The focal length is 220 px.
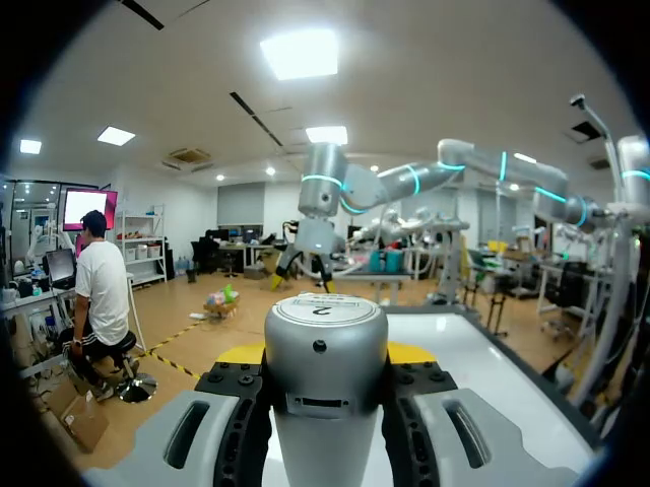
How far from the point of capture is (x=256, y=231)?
5293 millimetres

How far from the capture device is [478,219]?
387.8 cm

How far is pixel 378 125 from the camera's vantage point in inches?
105.92

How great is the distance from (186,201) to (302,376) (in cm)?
582.0

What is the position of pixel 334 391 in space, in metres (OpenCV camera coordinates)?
(0.002, 0.051, 0.066)

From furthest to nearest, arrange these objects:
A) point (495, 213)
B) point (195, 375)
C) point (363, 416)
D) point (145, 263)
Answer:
point (495, 213)
point (145, 263)
point (195, 375)
point (363, 416)

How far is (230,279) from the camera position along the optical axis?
444.4cm

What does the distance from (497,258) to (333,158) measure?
4798mm

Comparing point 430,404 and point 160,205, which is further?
point 160,205

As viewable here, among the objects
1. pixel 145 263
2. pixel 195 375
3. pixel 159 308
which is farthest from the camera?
pixel 145 263

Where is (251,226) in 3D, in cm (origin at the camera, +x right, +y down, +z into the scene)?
(-203.9, -63.3, 529.2)

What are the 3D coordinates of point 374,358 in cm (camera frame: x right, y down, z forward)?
(1.6, 4.0, 7.2)

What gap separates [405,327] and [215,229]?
5967 millimetres

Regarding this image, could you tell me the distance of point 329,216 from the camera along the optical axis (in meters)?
0.491

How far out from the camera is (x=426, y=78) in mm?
1474

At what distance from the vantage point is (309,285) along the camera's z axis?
4.238 m

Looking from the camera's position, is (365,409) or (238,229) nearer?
(365,409)

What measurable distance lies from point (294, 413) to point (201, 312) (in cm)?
300.3

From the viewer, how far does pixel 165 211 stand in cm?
382.4

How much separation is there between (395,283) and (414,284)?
114.99 inches

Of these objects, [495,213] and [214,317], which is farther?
[495,213]

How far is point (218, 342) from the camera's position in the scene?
1.785 m

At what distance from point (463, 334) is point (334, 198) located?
1.787 feet
